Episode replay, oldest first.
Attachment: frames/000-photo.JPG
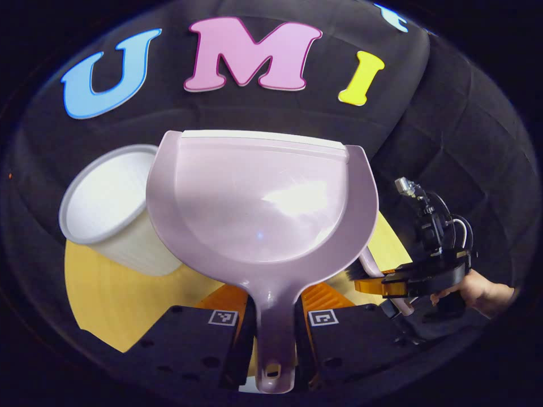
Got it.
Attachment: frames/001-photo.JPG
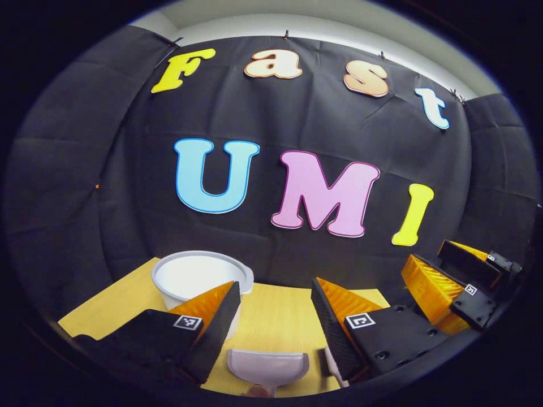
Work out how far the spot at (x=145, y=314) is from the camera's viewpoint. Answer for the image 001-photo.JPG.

5.9 centimetres

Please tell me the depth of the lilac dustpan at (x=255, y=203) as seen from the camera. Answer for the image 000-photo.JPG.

15.6 centimetres

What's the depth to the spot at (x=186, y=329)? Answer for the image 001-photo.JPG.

5.5 centimetres

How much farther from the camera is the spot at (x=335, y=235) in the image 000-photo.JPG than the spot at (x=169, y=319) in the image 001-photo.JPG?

9.0 centimetres

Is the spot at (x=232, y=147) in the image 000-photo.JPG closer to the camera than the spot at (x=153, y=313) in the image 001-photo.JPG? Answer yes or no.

No

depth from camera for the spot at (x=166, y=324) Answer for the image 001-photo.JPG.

5.5 centimetres

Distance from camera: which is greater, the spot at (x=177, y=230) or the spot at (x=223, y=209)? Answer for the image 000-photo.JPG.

The spot at (x=223, y=209)

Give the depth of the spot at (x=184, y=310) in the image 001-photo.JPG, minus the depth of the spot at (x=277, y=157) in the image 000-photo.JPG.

-8.2 centimetres

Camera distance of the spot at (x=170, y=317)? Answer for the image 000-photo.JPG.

6.1 centimetres

